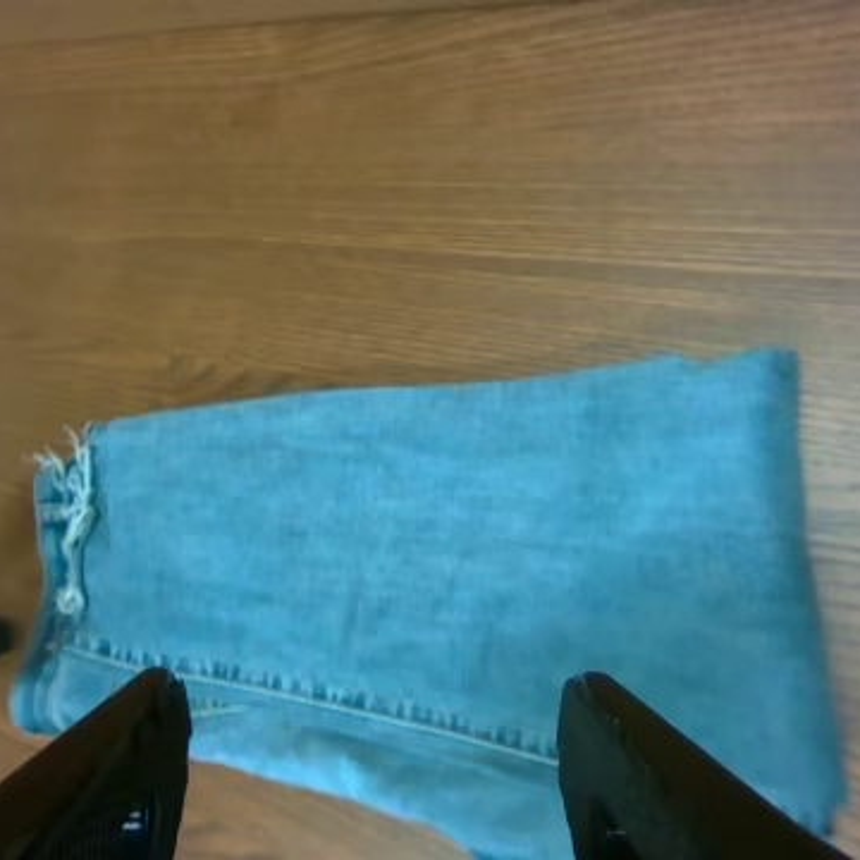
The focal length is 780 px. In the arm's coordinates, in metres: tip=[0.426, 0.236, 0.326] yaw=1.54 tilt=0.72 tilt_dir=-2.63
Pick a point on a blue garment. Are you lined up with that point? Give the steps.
Blue garment: at (381, 553)
Where the gripper would land if lowered straight down: (641, 600)
Gap right in the picture ≈ -0.140 m
Gap up in the picture ≈ 0.023 m
Picture right, in the arm's axes = (cos(yaw), sin(yaw)) = (cos(1.54), sin(1.54)) = (0.031, 1.000)
Picture up, in the arm's axes = (-sin(yaw), cos(yaw)) = (-1.000, 0.031)
Move = gap right × picture right + gap up × picture up = -0.140 × (0.031, 1.000) + 0.023 × (-1.000, 0.031) = (-0.027, -0.139) m
Target = tip + move = (0.426, 0.236) + (-0.027, -0.139) = (0.399, 0.097) m
Distance to move = √((-0.027)² + (-0.139)²) = 0.142 m
Lined up (within 0.02 m)? 0.142 ≥ 0.02, so no
